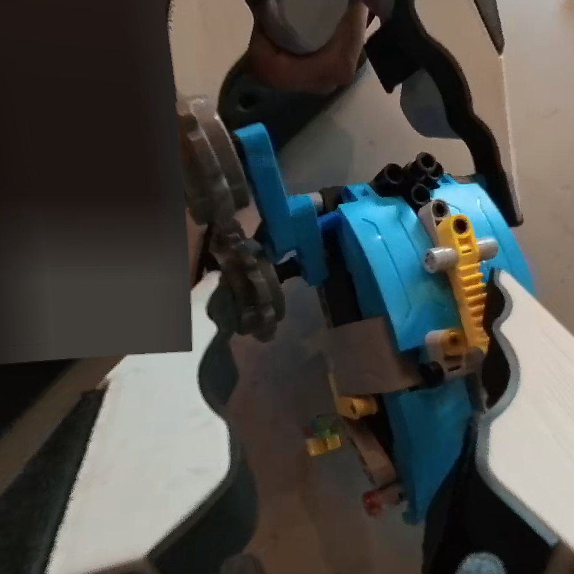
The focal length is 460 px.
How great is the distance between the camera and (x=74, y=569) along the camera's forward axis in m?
0.06

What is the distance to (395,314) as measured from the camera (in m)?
0.13

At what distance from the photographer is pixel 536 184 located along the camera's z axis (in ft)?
0.82

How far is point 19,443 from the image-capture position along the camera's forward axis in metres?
0.26

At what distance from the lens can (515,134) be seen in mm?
269

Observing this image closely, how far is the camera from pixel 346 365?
14.5 centimetres

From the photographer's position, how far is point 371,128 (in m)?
0.29
